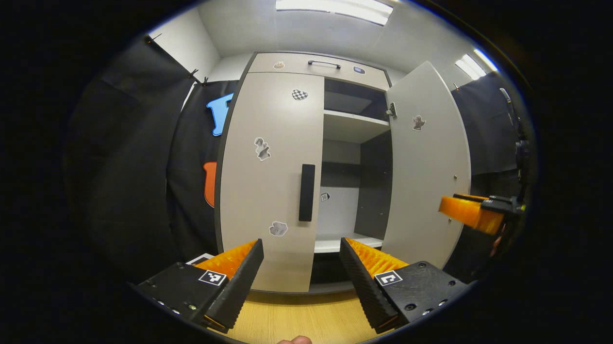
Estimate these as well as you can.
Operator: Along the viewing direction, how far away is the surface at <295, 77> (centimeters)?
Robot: Estimated at 39.7 cm.
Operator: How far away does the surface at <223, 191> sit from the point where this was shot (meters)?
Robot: 0.341 m or so.
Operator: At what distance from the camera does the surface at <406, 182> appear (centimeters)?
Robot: Roughly 35.8 cm.
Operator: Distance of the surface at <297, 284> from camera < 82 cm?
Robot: yes
